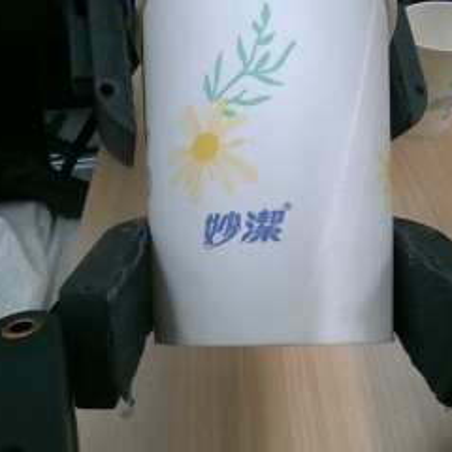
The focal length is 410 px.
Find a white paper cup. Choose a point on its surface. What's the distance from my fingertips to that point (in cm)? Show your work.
Where the fingertips would meet: at (266, 249), depth ≈ 11.2 cm
White paper cup: at (266, 70), depth ≈ 7.8 cm
Ahead = object depth - fingertip depth = 7.8 - 11.2 = -3.4 cm
Right of the fingertips ≈ -0.3 cm
Down from the fingertips ≈ -3.6 cm
Distance = √(ahead² + right² + down²) = √((-3.4)² + (-0.3)² + (-3.6)²) = 5.0 cm
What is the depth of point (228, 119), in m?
0.079
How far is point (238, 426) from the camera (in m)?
0.206
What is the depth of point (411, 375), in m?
0.214
